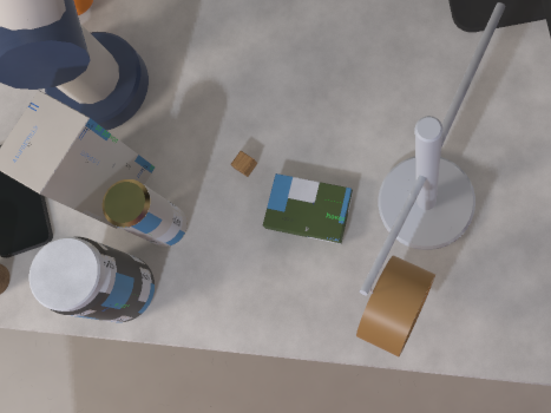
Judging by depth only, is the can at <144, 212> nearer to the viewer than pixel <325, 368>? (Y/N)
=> Y
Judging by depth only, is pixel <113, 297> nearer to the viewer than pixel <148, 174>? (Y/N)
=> Y
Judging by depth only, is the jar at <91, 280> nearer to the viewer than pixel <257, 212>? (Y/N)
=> Y
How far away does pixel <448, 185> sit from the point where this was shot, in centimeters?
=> 83.7 cm
